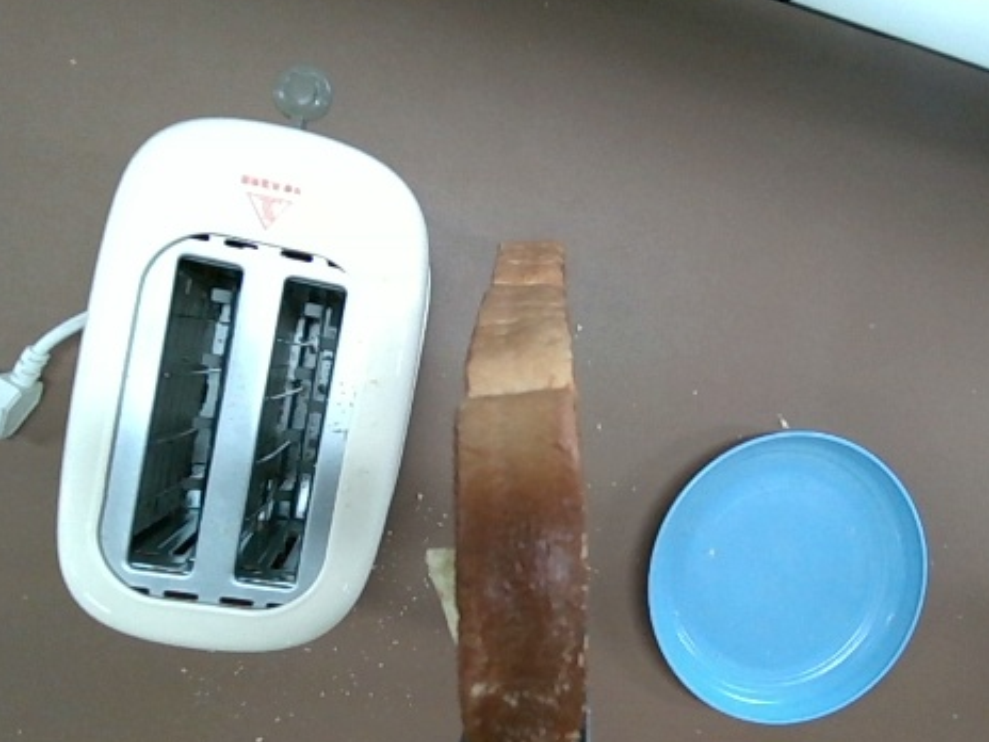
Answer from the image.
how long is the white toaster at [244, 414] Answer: 21.5 cm.
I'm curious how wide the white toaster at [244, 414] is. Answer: 12.9 cm.
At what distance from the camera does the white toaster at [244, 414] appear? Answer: 33.8 cm.
